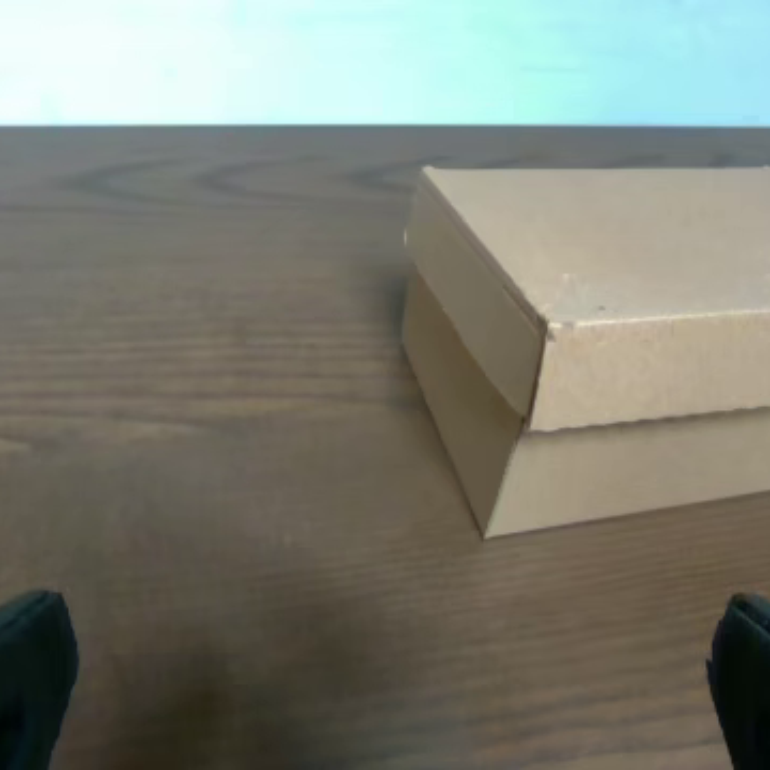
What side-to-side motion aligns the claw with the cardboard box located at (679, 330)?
right: 96 mm
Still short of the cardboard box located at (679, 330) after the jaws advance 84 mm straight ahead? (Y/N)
Y
